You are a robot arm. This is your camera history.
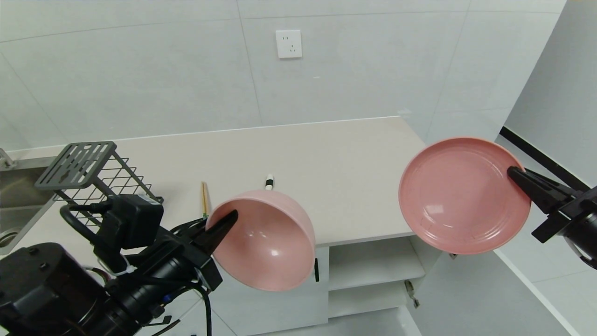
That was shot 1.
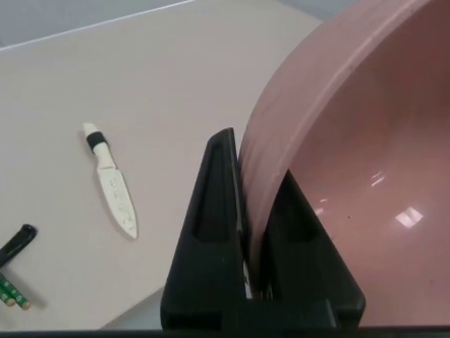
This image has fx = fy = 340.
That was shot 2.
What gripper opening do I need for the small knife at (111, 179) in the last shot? 0.028 m
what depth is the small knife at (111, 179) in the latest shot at 0.389 m
